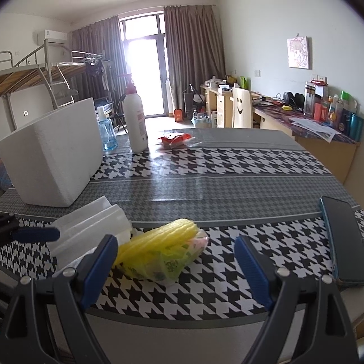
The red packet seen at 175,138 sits 16 inches from the camera.
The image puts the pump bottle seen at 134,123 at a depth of 15 inches.
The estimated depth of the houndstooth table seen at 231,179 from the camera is 12 inches.
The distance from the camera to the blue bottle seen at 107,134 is 17 inches.
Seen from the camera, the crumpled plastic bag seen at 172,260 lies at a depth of 5 inches.
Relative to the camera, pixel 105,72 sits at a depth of 107 inches.
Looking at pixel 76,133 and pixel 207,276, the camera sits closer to pixel 207,276.
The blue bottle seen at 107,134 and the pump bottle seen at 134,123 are 5 inches apart.
